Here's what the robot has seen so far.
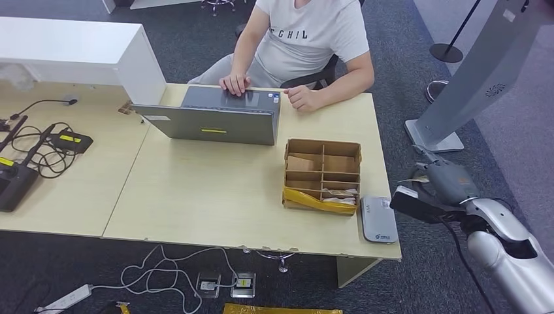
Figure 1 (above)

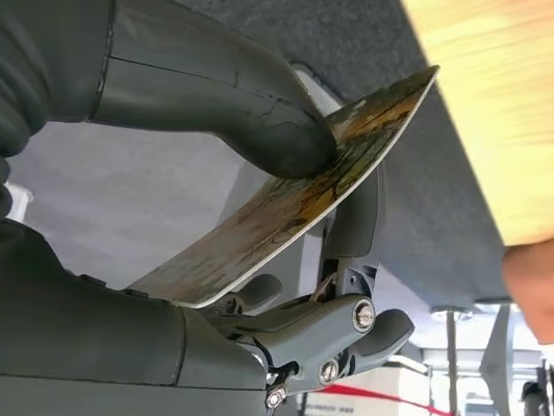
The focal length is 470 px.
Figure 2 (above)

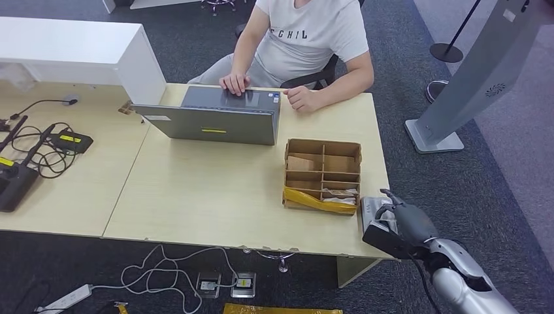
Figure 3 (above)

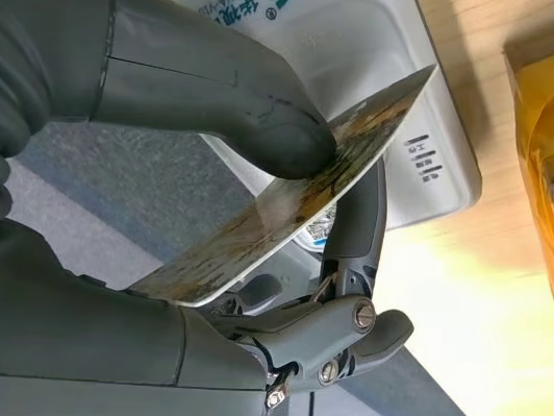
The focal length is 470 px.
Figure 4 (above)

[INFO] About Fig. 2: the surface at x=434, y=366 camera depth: 4.37 meters
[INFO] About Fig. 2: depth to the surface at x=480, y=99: 0.30 meters
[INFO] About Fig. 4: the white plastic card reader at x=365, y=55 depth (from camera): 0.14 meters
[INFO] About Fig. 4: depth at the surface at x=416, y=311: 0.30 meters
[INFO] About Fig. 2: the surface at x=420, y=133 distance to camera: 1.50 meters
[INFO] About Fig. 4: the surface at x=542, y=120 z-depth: 0.13 meters
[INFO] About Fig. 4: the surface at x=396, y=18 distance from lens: 0.13 meters
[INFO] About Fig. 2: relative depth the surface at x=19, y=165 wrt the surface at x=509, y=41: 1.85 meters
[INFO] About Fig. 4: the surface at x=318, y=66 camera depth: 0.15 meters
